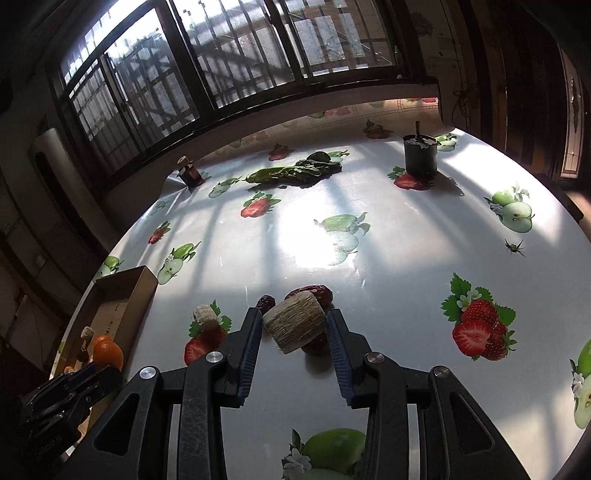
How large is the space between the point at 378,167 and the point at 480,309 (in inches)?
11.89

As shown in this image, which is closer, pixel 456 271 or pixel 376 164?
pixel 456 271

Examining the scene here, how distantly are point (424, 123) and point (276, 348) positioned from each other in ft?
2.027

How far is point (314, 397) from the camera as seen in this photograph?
5.89 inches

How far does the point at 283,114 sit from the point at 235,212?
0.942m

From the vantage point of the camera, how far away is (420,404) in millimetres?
60

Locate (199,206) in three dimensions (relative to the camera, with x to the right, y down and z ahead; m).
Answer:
(-0.212, -0.111, 0.483)

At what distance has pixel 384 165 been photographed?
0.369 metres

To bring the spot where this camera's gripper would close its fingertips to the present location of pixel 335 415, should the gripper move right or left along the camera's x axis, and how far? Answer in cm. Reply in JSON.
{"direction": "right", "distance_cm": 3.1}

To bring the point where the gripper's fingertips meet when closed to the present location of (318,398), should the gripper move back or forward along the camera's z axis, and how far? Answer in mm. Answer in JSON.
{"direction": "forward", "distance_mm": 19}

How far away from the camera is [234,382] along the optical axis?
6.7 centimetres

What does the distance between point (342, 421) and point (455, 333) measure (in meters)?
0.114

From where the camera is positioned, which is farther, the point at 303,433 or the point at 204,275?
the point at 204,275

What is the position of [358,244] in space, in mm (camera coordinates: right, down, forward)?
(76, -11, 250)

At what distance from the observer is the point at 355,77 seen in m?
0.927

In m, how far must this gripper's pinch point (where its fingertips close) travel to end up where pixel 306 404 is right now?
0.081

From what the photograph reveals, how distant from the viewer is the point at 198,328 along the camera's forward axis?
0.233 meters

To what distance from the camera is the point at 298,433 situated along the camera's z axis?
0.430ft

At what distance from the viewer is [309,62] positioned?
91.8 centimetres

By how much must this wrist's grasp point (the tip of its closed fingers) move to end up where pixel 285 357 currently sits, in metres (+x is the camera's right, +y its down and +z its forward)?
(-0.007, 0.052, 0.054)

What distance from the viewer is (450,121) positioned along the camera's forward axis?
2.999 feet

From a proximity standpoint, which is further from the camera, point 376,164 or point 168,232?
point 168,232

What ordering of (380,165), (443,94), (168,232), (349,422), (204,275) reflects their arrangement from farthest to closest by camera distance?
1. (443,94)
2. (168,232)
3. (380,165)
4. (204,275)
5. (349,422)

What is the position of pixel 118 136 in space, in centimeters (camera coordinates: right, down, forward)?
(-149.9, -102.7, 132.7)

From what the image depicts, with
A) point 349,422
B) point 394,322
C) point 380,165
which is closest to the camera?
point 349,422

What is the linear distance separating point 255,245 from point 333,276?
0.415ft

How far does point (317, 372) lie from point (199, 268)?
22.7 centimetres
